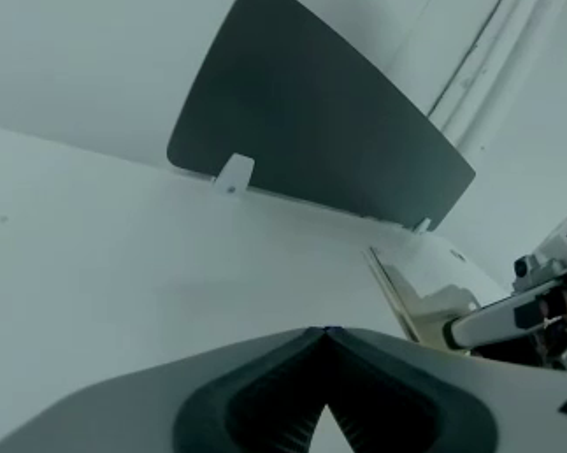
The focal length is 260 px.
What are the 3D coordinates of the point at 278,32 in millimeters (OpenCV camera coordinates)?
(-11, -213, 251)

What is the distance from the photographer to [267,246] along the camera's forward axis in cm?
31.4

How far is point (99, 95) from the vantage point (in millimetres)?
291

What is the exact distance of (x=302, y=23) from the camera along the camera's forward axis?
0.828 feet

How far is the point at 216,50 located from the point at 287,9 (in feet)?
0.292

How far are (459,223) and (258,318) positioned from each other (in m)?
0.824

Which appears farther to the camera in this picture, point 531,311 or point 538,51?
point 538,51

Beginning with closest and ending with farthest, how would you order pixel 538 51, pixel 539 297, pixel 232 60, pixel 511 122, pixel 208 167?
1. pixel 539 297
2. pixel 232 60
3. pixel 208 167
4. pixel 538 51
5. pixel 511 122

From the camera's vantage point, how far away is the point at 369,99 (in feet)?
1.176

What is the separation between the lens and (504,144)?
652 mm

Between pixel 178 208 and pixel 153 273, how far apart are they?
3.82 inches

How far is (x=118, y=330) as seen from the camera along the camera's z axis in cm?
15.7

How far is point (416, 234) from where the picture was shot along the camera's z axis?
2.204 feet

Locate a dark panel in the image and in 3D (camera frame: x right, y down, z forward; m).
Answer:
(323, 120), at (0.055, -0.151, 0.353)

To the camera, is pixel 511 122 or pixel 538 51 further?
pixel 511 122

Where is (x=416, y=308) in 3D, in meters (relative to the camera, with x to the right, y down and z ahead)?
(0.108, 0.069, 0.197)

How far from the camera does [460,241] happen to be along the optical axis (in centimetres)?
77.2

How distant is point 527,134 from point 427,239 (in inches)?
19.32
